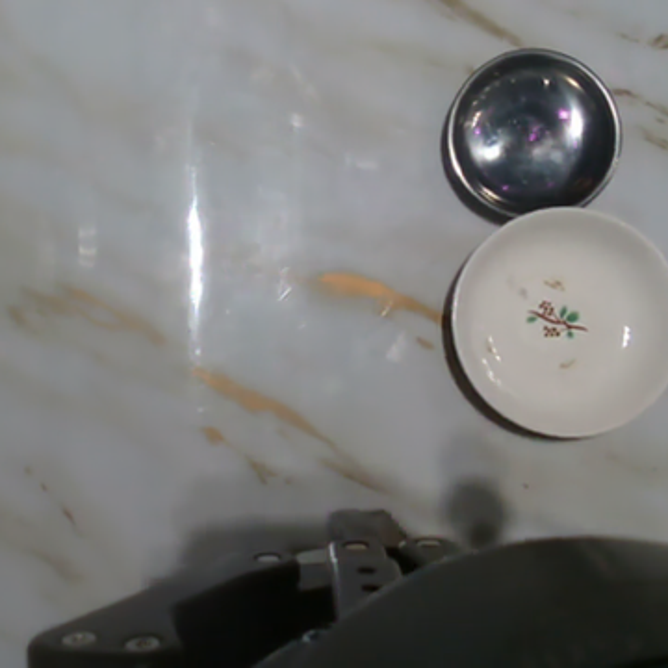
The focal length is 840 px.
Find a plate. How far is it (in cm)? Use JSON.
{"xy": [566, 316], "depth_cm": 38.6}
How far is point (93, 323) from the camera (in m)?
0.39
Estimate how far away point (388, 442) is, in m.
0.39
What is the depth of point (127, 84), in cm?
39.9
